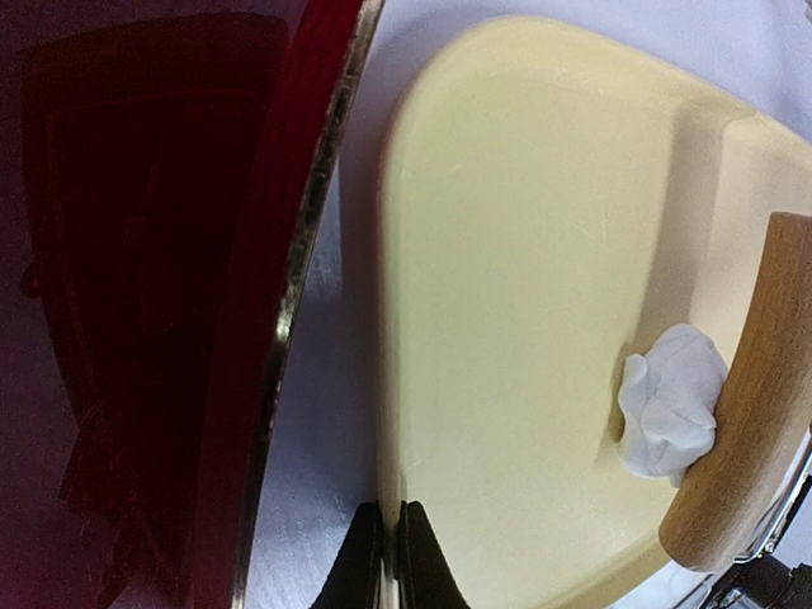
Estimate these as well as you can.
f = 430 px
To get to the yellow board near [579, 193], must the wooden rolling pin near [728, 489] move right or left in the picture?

left

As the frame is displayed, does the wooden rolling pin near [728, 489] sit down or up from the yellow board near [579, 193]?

down

